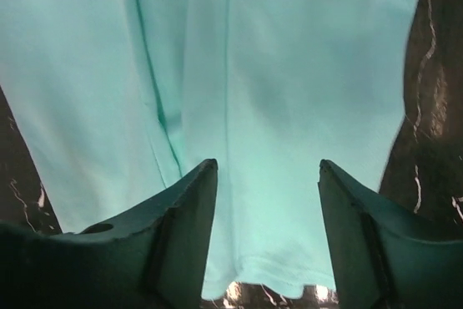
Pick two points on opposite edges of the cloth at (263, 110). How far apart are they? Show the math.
Actual span ≈ 24.3 cm
Opposite edges: (12, 110), (403, 110)
Span in pixels = 403 − 12 = 391 px
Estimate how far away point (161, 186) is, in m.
0.220
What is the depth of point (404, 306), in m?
0.062
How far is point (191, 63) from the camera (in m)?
0.184
